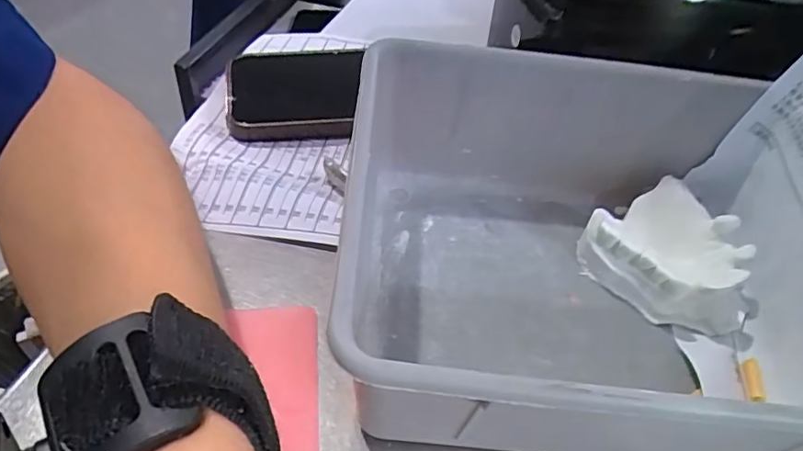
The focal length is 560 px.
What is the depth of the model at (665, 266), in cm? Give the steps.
Edge pixels: (592, 213), (747, 311)
Actual span ≈ 7.5 cm
Apparent span = √((747 − 592)² + (311 − 213)²) = 183 px
Distance = focal length × actual span / apparent span = 560 × 7.5 / 183 = 23.0 cm
